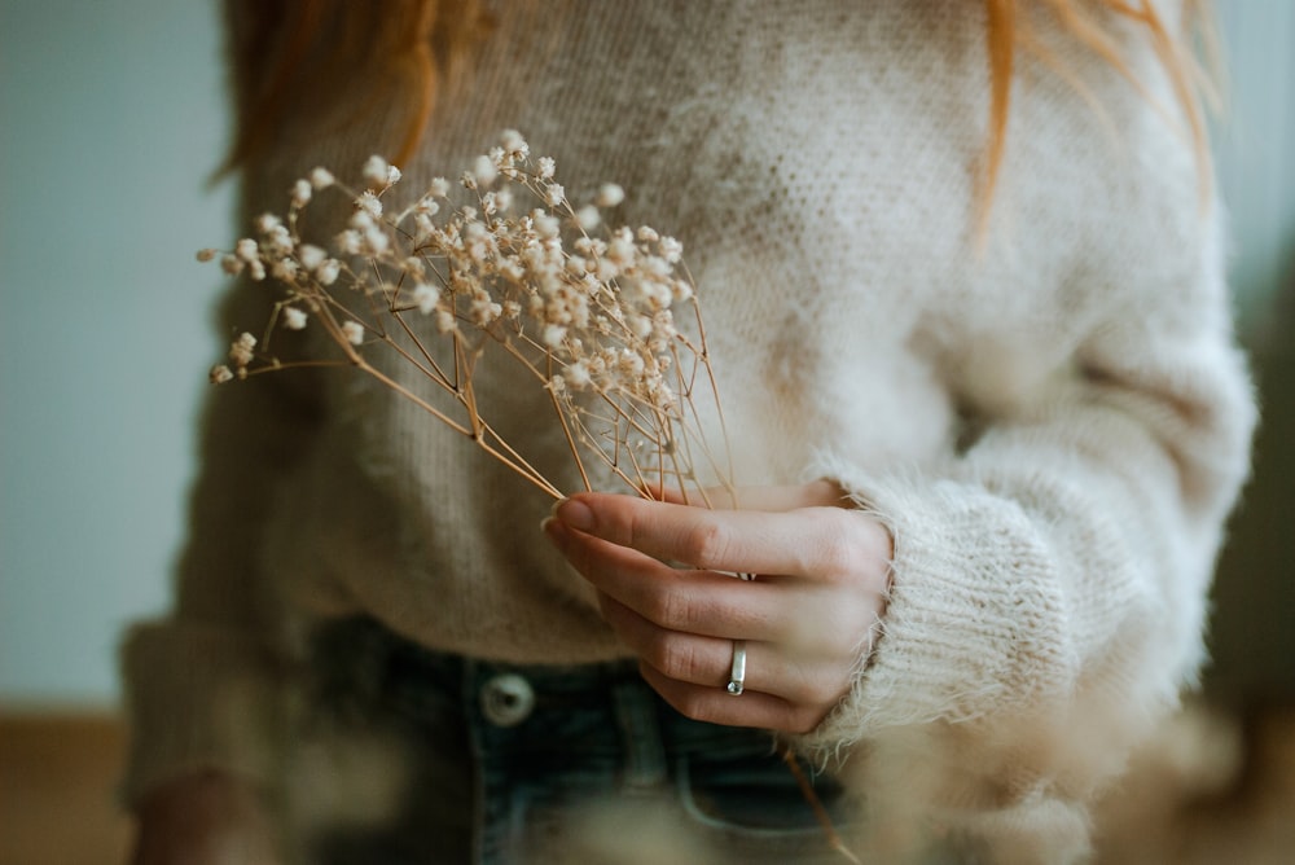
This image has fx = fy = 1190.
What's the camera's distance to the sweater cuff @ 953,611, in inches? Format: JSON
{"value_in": 17.6}

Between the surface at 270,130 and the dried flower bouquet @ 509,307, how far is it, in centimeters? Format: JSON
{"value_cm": 31.5}

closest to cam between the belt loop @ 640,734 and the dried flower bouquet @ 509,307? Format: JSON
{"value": "dried flower bouquet"}

